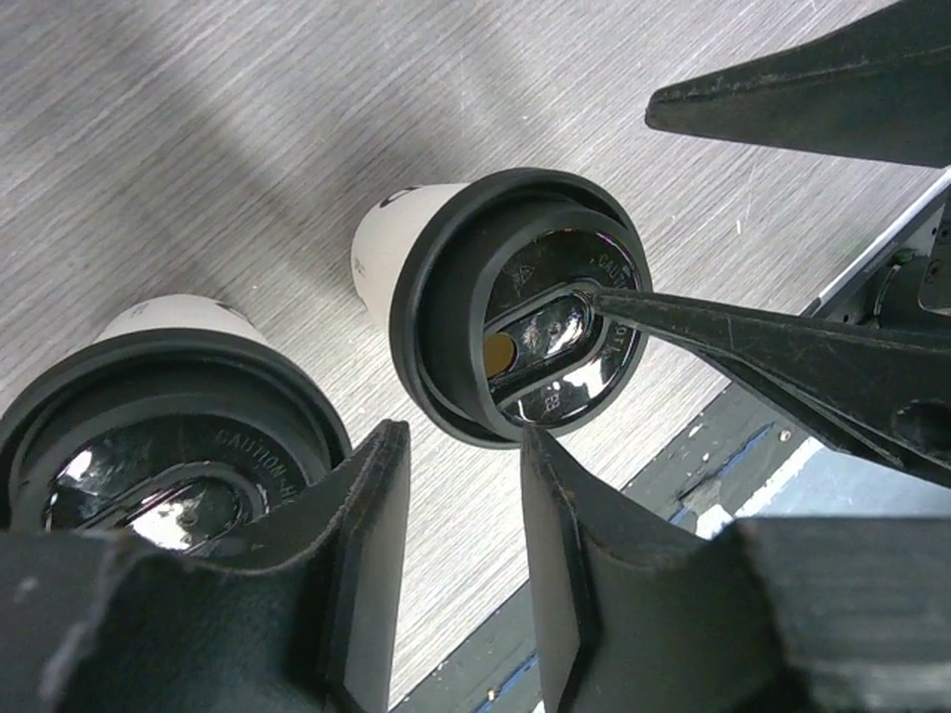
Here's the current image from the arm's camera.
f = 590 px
The cup at x=477, y=275 lies ahead of the gripper tips, along the gripper axis, by 1 inch.
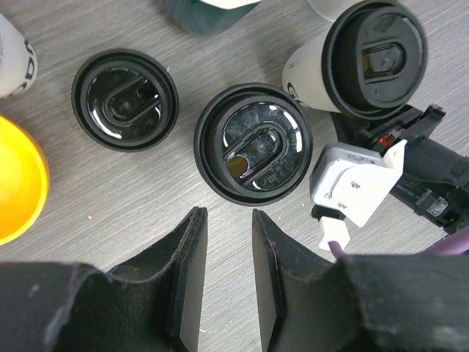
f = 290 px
The black lid at x=124, y=94 lies ahead of the gripper tips, along the gripper axis, by 5 inches.
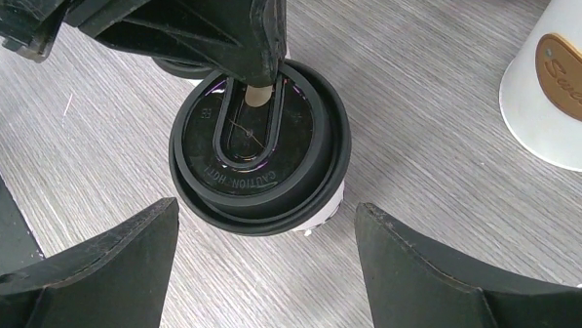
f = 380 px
The cup at x=541, y=82 lies ahead of the gripper tips, along the gripper axis, by 3 inches.
